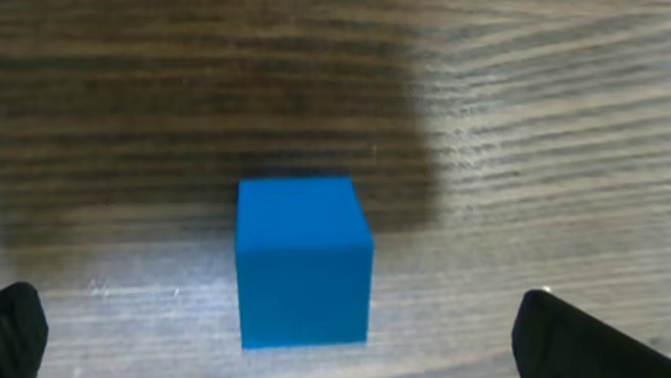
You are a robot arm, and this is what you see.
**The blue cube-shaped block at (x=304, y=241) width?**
1.0 inches.

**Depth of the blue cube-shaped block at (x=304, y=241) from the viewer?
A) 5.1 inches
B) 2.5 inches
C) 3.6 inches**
C

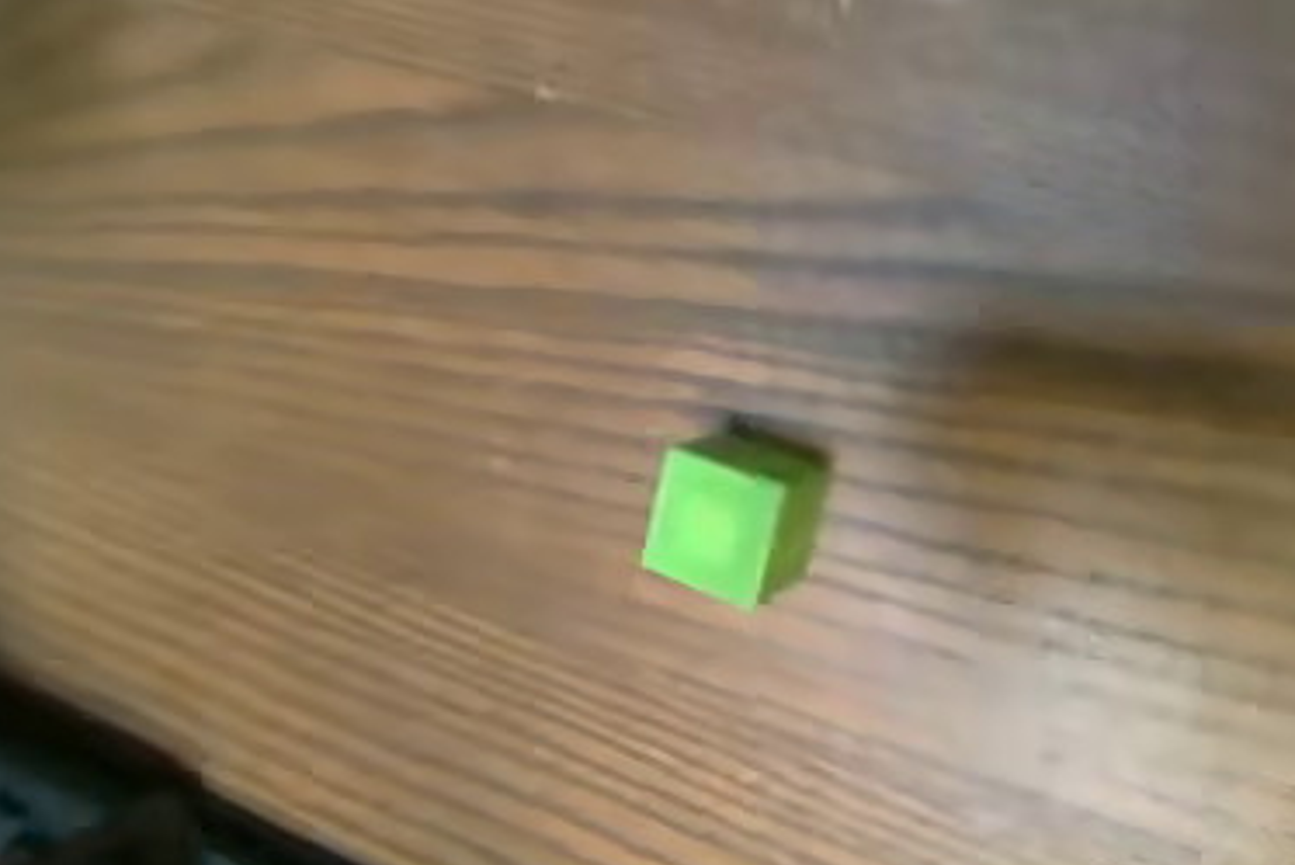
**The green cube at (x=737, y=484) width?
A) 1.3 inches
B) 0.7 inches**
A

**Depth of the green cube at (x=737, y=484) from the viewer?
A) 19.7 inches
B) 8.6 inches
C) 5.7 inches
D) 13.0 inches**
B

